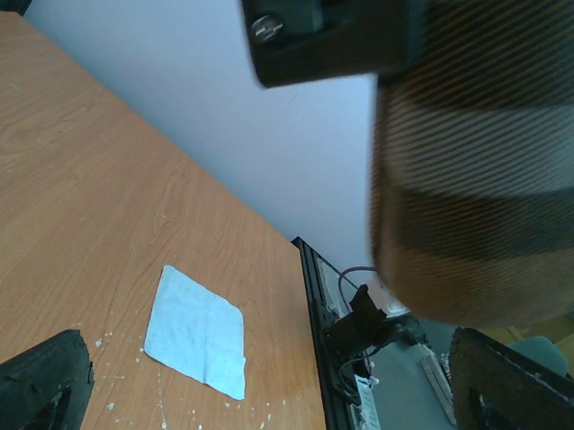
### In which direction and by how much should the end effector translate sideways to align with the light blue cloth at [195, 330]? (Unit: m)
Left by 0.082 m.

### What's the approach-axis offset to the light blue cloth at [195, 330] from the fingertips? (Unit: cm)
26.9 cm.

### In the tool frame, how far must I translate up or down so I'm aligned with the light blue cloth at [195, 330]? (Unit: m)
Down by 0.233 m.

